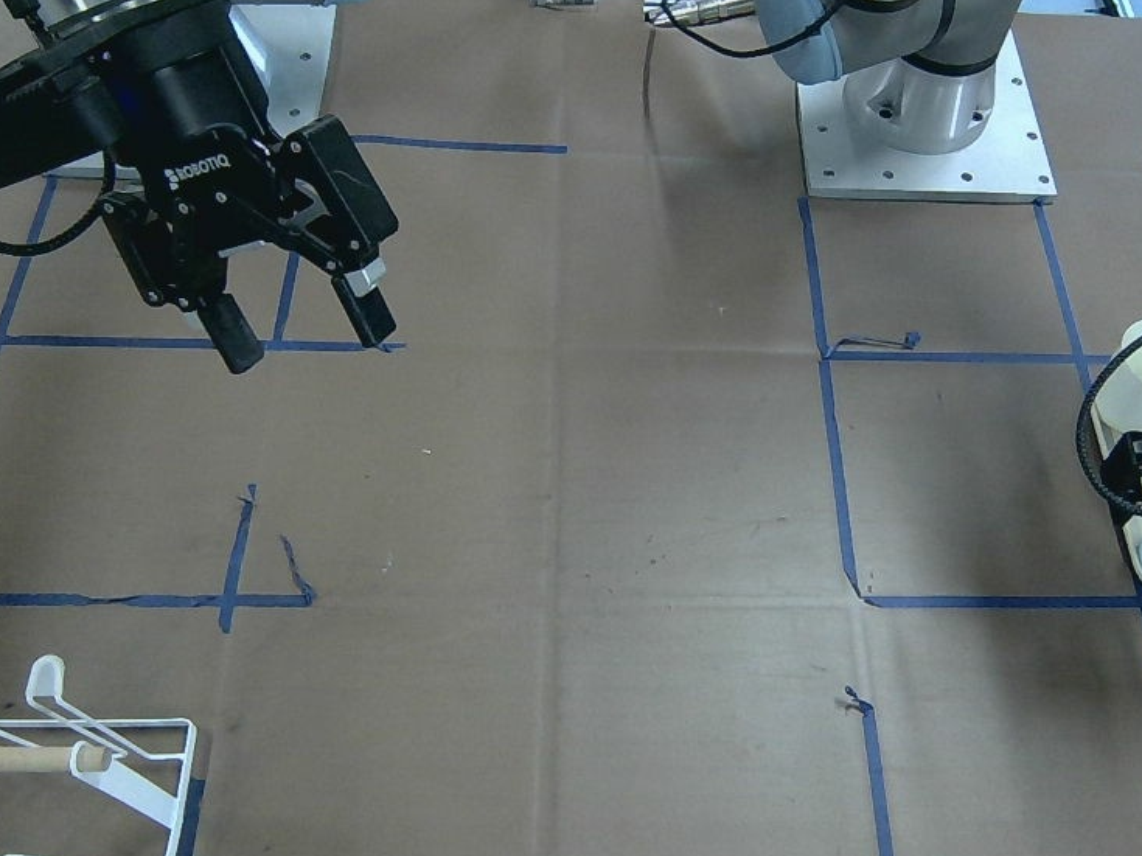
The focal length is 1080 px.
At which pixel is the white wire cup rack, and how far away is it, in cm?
(27, 845), 74.4 cm
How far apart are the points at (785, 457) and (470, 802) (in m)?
0.38
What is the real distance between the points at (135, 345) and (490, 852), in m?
0.54
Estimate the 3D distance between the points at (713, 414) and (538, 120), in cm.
38.2
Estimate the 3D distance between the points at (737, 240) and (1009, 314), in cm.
26.6
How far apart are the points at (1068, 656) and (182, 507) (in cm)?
71.8
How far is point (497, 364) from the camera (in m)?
0.96
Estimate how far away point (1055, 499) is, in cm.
92.0
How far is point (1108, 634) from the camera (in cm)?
86.3
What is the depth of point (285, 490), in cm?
89.3
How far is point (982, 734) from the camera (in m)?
0.82
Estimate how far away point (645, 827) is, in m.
0.77
